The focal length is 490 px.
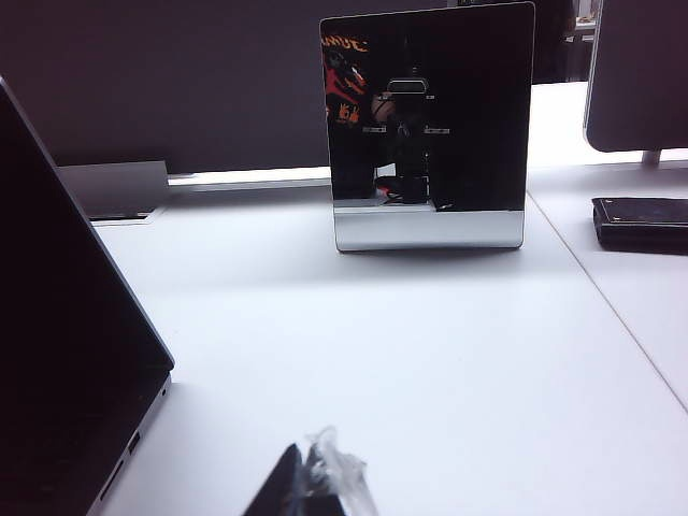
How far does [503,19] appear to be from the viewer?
0.449m

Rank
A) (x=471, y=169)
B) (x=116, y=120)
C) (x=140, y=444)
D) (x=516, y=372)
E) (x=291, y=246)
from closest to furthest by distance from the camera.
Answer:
(x=140, y=444) < (x=516, y=372) < (x=471, y=169) < (x=291, y=246) < (x=116, y=120)

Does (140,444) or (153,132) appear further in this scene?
(153,132)

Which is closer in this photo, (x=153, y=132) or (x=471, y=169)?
(x=471, y=169)

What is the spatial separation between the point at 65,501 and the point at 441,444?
211 millimetres

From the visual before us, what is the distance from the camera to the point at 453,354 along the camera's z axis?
375mm

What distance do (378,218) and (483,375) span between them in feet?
0.736

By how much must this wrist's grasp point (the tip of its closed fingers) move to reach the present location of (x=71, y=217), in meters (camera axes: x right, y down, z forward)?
(-0.152, -0.060, 0.188)

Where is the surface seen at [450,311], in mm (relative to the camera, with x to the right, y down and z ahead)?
(88, 48, 427)

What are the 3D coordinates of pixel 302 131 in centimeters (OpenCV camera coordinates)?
(-7.3, -19.2, 75.1)

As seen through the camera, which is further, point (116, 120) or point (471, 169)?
point (116, 120)

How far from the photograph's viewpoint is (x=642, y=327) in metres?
0.391

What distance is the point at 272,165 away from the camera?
777 millimetres

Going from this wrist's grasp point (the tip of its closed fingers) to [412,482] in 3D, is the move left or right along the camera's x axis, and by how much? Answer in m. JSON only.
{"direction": "right", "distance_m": 0.044}

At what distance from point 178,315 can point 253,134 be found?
0.391 m

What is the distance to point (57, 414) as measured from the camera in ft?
1.025

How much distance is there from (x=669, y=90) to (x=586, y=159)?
0.466ft

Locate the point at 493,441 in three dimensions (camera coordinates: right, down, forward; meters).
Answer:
(0.088, 0.113, 0.299)

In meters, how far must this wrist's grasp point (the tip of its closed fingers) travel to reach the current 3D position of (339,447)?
0.221

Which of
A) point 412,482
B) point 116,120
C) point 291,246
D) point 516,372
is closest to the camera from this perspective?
point 412,482

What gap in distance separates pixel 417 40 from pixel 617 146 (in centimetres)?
43.3

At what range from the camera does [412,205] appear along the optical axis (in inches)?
20.34

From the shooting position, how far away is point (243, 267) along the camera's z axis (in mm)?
529

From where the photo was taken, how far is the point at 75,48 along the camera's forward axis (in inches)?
27.80

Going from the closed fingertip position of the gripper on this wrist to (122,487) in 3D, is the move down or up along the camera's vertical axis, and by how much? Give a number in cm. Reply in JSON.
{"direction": "down", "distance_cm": 9.8}

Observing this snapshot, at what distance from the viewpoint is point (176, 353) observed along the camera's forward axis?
39.9 cm

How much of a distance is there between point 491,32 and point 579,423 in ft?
1.126
